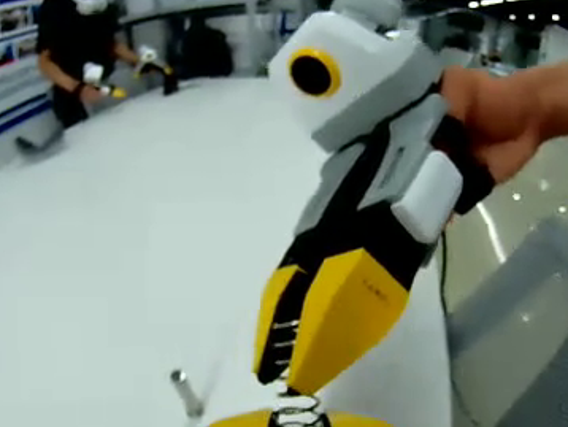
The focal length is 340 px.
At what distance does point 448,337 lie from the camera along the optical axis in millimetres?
310

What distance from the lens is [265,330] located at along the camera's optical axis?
120 millimetres

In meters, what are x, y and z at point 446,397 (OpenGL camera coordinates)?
(0.145, -0.159, -0.241)

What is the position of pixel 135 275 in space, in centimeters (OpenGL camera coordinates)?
(-18.5, -7.3, -38.5)

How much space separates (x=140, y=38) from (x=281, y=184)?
292.7 cm

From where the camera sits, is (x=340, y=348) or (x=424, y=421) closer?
(x=340, y=348)

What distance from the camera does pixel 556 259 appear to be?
0.22 meters

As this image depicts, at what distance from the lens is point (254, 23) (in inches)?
78.23

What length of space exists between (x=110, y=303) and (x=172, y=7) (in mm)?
2278

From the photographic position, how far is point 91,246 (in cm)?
43.7

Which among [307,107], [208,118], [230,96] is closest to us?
[307,107]

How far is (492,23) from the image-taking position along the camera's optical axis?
451.5 cm

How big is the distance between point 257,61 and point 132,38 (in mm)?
1303

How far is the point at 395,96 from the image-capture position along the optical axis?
143 mm

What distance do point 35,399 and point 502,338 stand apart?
18.16 inches

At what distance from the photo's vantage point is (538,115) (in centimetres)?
16.6

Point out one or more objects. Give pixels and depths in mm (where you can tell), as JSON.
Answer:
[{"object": "small coil spring", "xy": [299, 424]}, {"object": "bare pin", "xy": [181, 388], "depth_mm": 210}]

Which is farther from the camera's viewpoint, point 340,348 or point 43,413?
point 43,413
